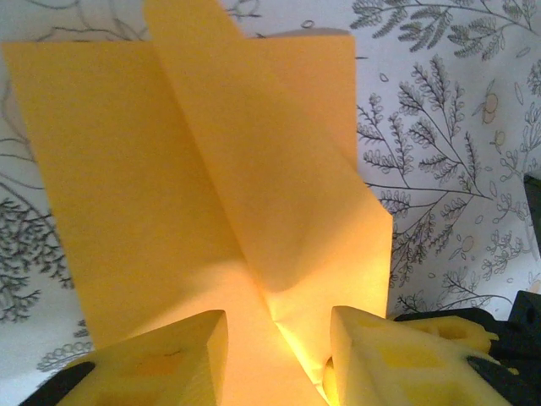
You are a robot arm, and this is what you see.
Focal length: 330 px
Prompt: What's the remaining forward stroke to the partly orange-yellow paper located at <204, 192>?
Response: The partly orange-yellow paper located at <204, 192> is 0.021 metres ahead.

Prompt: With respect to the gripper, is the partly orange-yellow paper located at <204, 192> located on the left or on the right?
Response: That's left.

